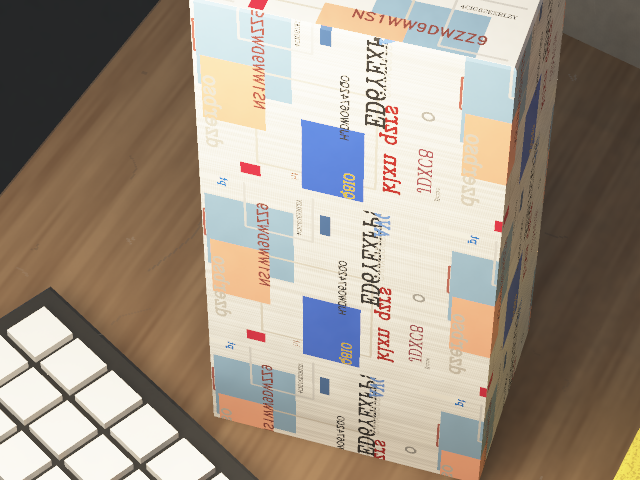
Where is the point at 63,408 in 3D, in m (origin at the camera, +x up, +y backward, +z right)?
(-0.056, -0.721, -0.085)

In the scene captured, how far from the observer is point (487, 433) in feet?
2.338

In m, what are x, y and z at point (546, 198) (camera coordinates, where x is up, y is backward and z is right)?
(0.015, -0.808, 0.085)

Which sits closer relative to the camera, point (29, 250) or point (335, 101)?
point (335, 101)

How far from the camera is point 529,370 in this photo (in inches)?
29.66

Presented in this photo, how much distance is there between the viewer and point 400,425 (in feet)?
2.329

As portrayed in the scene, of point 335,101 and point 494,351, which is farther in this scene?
point 494,351

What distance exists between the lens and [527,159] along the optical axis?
25.47 inches

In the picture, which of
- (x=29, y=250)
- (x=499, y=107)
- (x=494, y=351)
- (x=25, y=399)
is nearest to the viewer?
(x=499, y=107)

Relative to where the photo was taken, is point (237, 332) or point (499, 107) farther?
point (237, 332)

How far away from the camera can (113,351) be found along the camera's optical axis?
0.741m

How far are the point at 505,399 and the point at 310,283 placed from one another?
0.348 feet

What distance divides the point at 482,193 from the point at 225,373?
140mm

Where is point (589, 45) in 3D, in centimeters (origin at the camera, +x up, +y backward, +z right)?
(7.8, -86.4, 10.8)

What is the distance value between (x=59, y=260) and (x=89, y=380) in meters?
0.071

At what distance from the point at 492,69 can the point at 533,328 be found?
0.662 ft

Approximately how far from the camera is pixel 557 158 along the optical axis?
82.2cm

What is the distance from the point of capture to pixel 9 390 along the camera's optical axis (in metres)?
0.726

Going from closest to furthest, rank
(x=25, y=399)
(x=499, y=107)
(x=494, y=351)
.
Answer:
(x=499, y=107) < (x=494, y=351) < (x=25, y=399)

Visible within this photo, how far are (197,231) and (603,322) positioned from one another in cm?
15.2

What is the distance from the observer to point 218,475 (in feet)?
2.305

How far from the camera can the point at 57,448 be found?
2.328 ft

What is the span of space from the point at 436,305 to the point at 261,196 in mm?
64
